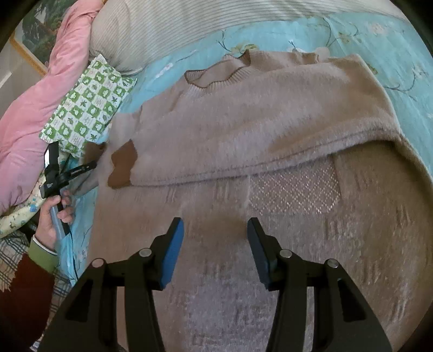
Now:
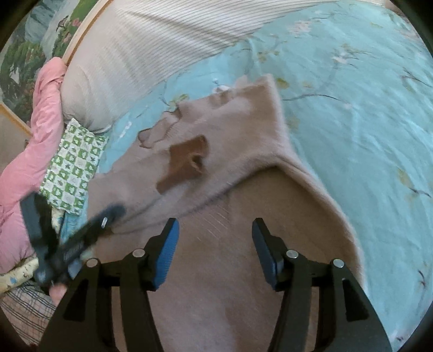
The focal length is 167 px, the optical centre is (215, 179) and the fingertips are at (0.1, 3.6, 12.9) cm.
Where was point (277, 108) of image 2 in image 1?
[381, 87]
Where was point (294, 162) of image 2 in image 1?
[409, 144]
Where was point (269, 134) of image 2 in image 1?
[381, 109]
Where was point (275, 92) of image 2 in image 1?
[372, 73]
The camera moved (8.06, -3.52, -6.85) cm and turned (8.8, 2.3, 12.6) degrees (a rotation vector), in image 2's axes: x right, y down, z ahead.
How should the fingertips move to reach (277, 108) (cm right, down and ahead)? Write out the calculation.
In image 1: (381, 87)
Lens distortion: too large to triangulate
Depth: about 18.4 cm
Right of the camera: about 7.7 cm
Down from the camera: about -8.9 cm
From the fingertips = (right, down, depth) - fingertips = (7.7, -8.9, 18.4) - (0.1, 3.6, 12.9) = (7.6, -12.5, 5.5) cm
Would closing now pinch that exact spot? no
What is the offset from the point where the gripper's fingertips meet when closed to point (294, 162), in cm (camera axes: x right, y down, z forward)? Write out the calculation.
In image 1: (409, 144)
Lens distortion: too large to triangulate
Depth: about 13.7 cm
Right of the camera: about 7.1 cm
Down from the camera: about -1.6 cm
From the fingertips = (right, down, depth) - fingertips = (7.1, -1.6, 13.7) - (0.1, 3.6, 12.9) = (7.0, -5.2, 0.8) cm
Would closing now pinch that exact spot? no
